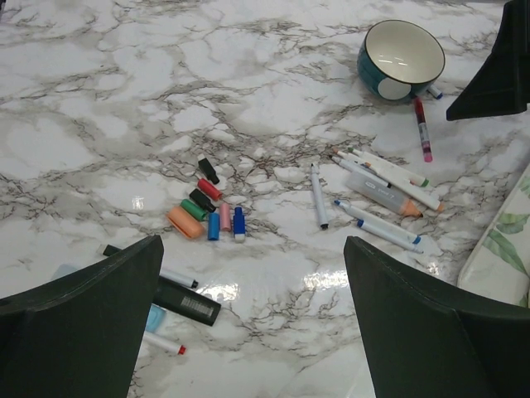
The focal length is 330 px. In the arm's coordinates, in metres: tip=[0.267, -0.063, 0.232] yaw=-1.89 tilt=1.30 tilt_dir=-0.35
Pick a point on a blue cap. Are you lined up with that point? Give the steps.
Blue cap: at (214, 224)
Going straight down, the gripper lands at: (239, 304)
Gap right in the picture ~ -0.032 m
Gap up in the picture ~ 0.085 m
Picture right, in the arm's axes = (cos(yaw), sin(yaw)) = (cos(-1.89), sin(-1.89)) = (-0.314, -0.949)
Picture up, in the arm's axes = (-sin(yaw), cos(yaw)) = (0.949, -0.314)
Move = gap right * picture right + gap up * picture up = -0.032 * (-0.314, -0.949) + 0.085 * (0.949, -0.314) = (0.091, 0.004) m
Goal = tip + move = (0.267, -0.063) + (0.091, 0.004) = (0.358, -0.059) m
Length of the move = sqrt(0.091**2 + 0.004**2) = 0.091 m
Lined up (within 0.02 m)? 0.091 >= 0.02, so no
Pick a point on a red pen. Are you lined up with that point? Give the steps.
Red pen: at (418, 107)
Going straight down, the gripper lands at: (239, 304)
Gap right in the picture ~ 0.250 m
Gap up in the picture ~ 0.273 m
Picture right, in the arm's axes = (cos(yaw), sin(yaw)) = (cos(-1.89), sin(-1.89)) = (-0.314, -0.949)
Picture up, in the arm's axes = (-sin(yaw), cos(yaw)) = (0.949, -0.314)
Move = gap right * picture right + gap up * picture up = 0.250 * (-0.314, -0.949) + 0.273 * (0.949, -0.314) = (0.181, -0.323) m
Goal = tip + move = (0.267, -0.063) + (0.181, -0.323) = (0.448, -0.386) m
Length of the move = sqrt(0.181**2 + (-0.323)**2) = 0.370 m
Lined up (within 0.02 m)? 0.370 >= 0.02, so no
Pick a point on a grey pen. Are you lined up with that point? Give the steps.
Grey pen: at (317, 190)
Going straight down, the gripper lands at: (239, 304)
Gap right in the picture ~ 0.091 m
Gap up in the picture ~ 0.133 m
Picture right, in the arm's axes = (cos(yaw), sin(yaw)) = (cos(-1.89), sin(-1.89)) = (-0.314, -0.949)
Picture up, in the arm's axes = (-sin(yaw), cos(yaw)) = (0.949, -0.314)
Move = gap right * picture right + gap up * picture up = 0.091 * (-0.314, -0.949) + 0.133 * (0.949, -0.314) = (0.098, -0.128) m
Goal = tip + move = (0.267, -0.063) + (0.098, -0.128) = (0.365, -0.191) m
Length of the move = sqrt(0.098**2 + (-0.128)**2) = 0.161 m
Lined up (within 0.02 m)? 0.161 >= 0.02, so no
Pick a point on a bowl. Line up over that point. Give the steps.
Bowl: at (402, 58)
Going straight down, the gripper lands at: (239, 304)
Gap right in the picture ~ 0.224 m
Gap up in the picture ~ 0.341 m
Picture right, in the arm's axes = (cos(yaw), sin(yaw)) = (cos(-1.89), sin(-1.89)) = (-0.314, -0.949)
Picture up, in the arm's axes = (-sin(yaw), cos(yaw)) = (0.949, -0.314)
Move = gap right * picture right + gap up * picture up = 0.224 * (-0.314, -0.949) + 0.341 * (0.949, -0.314) = (0.253, -0.320) m
Goal = tip + move = (0.267, -0.063) + (0.253, -0.320) = (0.520, -0.383) m
Length of the move = sqrt(0.253**2 + (-0.320)**2) = 0.408 m
Already lined up (within 0.02 m)? 0.408 >= 0.02, so no
